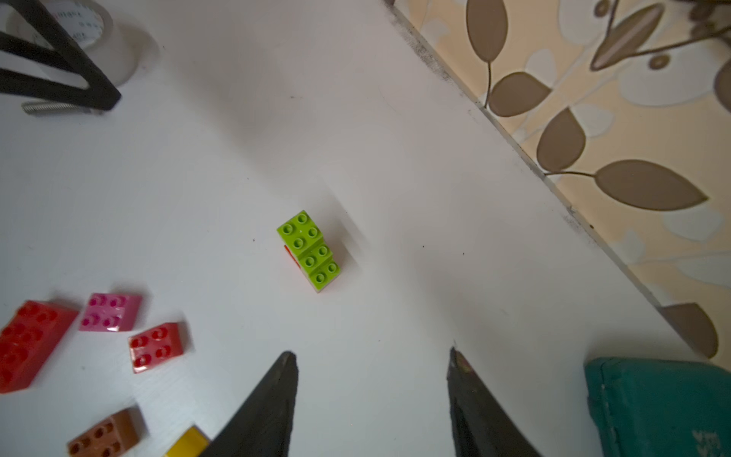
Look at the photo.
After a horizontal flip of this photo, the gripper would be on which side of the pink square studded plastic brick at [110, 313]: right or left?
Left.

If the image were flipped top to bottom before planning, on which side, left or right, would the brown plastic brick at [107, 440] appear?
Left.

